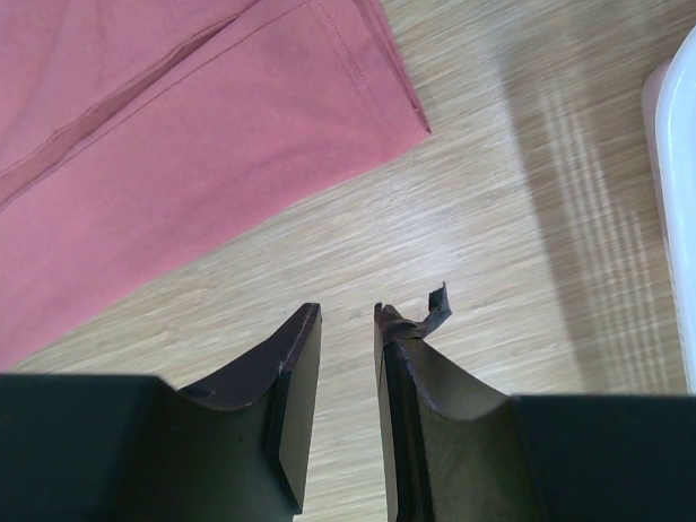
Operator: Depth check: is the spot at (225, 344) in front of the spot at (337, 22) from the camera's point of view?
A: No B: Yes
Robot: A
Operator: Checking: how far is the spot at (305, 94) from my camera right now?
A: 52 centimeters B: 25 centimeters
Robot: B
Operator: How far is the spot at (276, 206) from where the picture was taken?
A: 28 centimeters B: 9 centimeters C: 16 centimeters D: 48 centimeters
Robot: A
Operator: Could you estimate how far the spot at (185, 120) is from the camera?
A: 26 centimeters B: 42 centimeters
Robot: A
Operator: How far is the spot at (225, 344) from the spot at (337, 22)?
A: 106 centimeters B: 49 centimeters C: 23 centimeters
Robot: C
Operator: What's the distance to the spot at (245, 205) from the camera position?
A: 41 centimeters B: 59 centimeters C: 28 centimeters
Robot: C
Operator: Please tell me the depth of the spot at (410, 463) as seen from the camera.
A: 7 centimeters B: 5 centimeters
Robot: A
